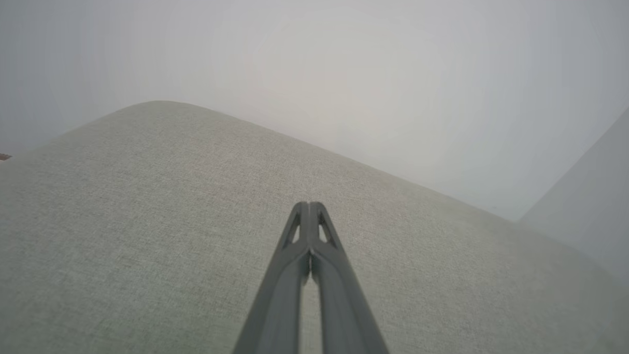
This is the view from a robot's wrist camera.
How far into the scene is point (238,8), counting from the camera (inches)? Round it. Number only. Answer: 20
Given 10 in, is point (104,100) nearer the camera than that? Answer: nope
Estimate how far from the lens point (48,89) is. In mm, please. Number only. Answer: 602
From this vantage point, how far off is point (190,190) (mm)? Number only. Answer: 272
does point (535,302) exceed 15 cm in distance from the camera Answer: yep
